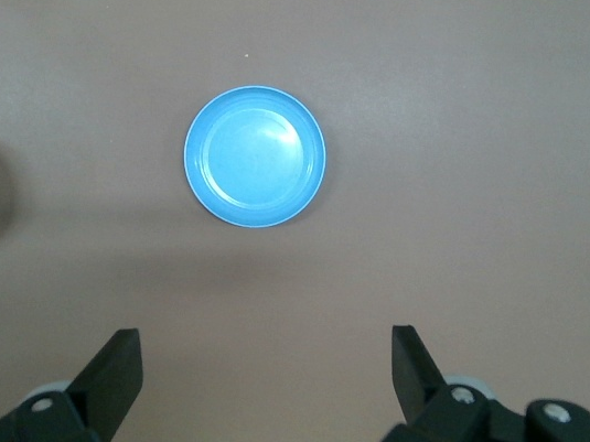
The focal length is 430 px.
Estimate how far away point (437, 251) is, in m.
0.625
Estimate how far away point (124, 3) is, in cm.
60.2
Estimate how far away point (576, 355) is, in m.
0.634
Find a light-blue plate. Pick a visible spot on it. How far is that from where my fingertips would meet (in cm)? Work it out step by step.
Where the fingertips would meet: pixel (266, 334), depth ≈ 16.4 cm
Light-blue plate: pixel (254, 147), depth ≈ 60.7 cm
Forward = object depth - fingertip depth = 60.7 - 16.4 = 44.3 cm
Right of the fingertips ≈ -4.7 cm
Down from the fingertips ≈ -10.5 cm
Total distance = sqrt(forward^2 + right^2 + down^2) = sqrt(44.3^2 + (-4.7)^2 + (-10.5)^2) = 45.8 cm
